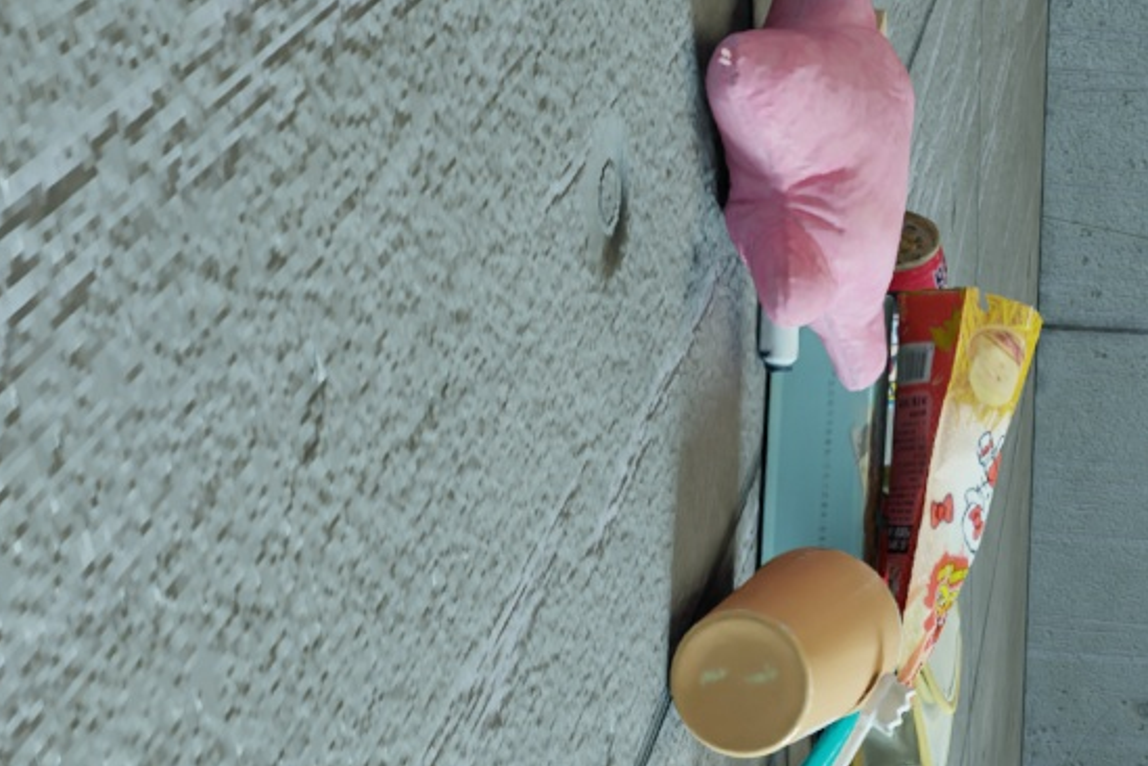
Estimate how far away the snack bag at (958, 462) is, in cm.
95.1
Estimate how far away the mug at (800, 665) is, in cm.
80.1
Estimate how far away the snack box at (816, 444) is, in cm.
94.0
